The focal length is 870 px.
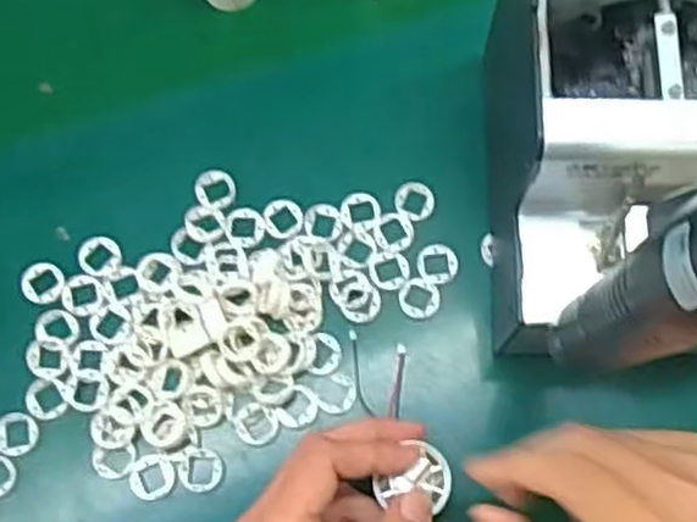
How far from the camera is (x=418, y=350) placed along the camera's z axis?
469 millimetres

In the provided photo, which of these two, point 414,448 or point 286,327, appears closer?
point 414,448

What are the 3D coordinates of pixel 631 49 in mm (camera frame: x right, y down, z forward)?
(139, -104, 422)

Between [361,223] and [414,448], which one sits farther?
[361,223]

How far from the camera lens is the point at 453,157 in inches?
19.63

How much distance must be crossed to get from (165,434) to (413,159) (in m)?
0.20

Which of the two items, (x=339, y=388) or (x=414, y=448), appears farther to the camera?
(x=339, y=388)

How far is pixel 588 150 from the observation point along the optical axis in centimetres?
35.1

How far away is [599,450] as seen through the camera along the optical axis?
0.35 meters

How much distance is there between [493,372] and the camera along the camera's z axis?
18.51 inches

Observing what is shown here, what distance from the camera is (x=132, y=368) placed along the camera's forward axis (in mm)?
464

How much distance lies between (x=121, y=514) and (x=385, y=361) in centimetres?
15.4

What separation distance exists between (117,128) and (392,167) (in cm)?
16.5

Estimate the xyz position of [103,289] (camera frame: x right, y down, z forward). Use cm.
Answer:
(-13.2, 1.5, 47.8)

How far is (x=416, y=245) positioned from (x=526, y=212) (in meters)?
0.09

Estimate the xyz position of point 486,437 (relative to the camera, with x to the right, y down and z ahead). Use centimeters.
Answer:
(7.4, 9.5, 46.6)

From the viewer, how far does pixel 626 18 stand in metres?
0.42

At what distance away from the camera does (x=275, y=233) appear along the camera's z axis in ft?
1.60

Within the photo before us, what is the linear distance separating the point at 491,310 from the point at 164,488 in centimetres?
19.5

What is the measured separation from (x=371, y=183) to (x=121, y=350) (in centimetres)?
16.3

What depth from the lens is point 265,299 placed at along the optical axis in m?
0.47
